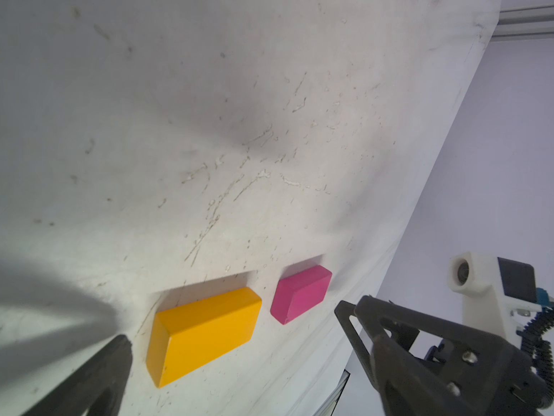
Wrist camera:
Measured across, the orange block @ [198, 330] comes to 3.3 centimeters.
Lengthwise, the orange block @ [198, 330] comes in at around 6.4 centimeters.
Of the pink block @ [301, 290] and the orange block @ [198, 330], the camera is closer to the orange block.
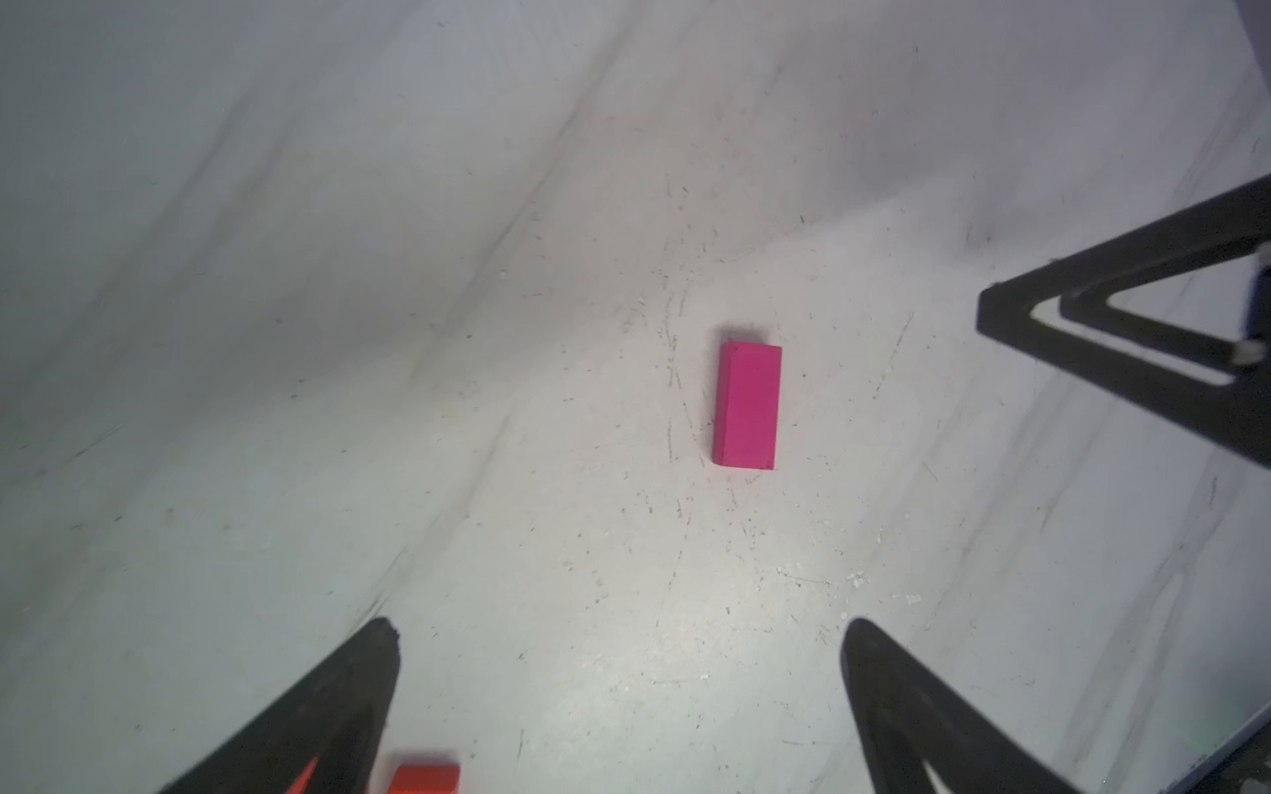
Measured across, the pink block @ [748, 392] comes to 3.2 centimeters.
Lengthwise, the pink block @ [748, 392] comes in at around 5.9 centimeters.
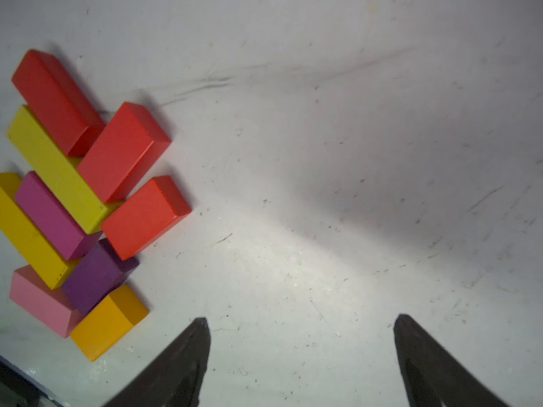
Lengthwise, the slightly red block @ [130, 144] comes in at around 6.3 centimeters.
